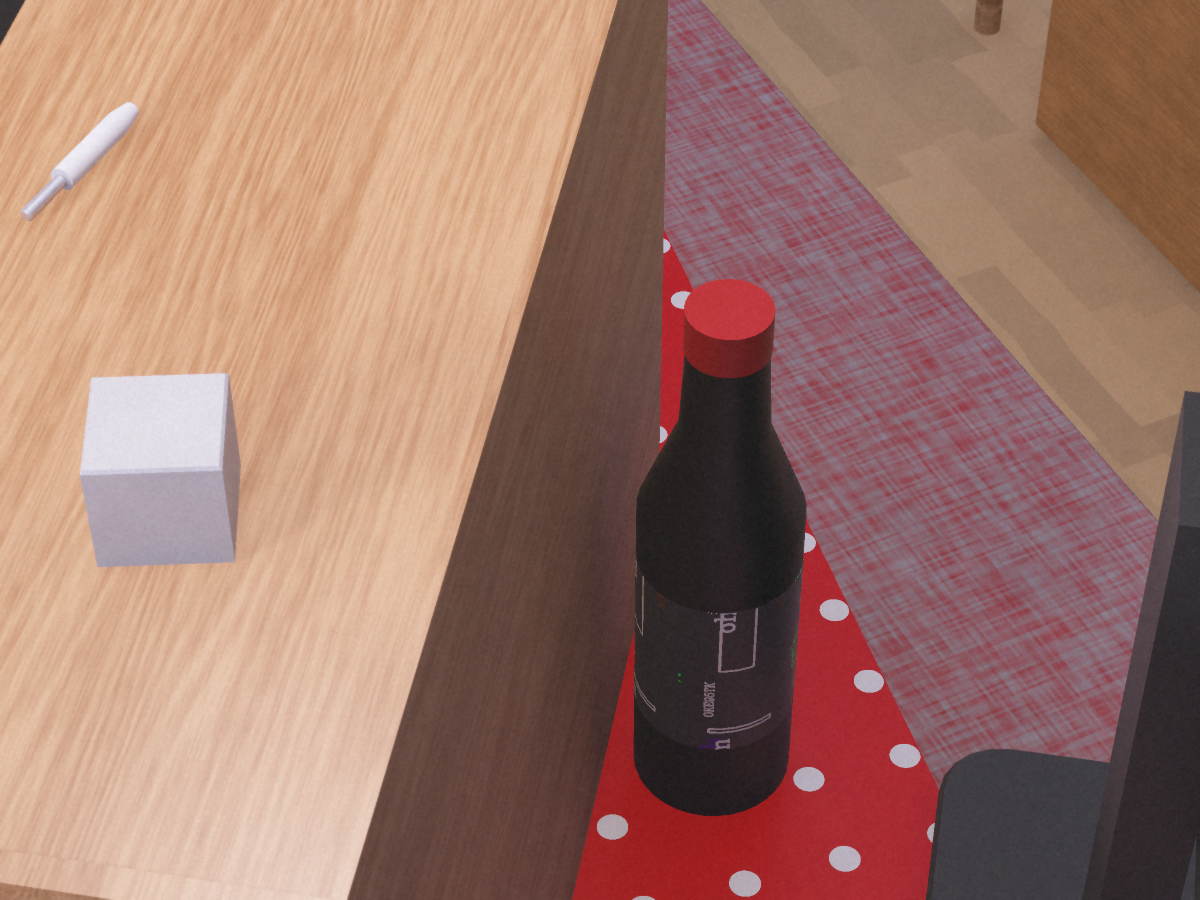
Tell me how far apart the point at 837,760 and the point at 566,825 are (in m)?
0.138

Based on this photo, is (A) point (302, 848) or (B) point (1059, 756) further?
(B) point (1059, 756)

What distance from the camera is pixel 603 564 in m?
0.996

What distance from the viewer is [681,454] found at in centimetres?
95.0

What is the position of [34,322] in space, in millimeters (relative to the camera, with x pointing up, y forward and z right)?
(34, 750, -152)

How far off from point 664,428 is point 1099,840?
1.089 feet

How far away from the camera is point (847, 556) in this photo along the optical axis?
1.155m

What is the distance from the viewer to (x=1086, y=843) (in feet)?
3.397

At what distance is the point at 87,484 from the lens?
665 mm

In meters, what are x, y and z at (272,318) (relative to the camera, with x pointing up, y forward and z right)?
(0.035, 0.751, -0.088)

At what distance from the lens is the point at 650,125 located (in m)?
0.971

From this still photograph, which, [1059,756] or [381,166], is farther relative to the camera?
[1059,756]

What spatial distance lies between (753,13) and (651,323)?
6.576ft

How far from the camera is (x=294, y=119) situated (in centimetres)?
81.2

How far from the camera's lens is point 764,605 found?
38.55 inches

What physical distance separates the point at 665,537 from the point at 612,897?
0.152 metres

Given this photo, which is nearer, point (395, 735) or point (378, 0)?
point (395, 735)
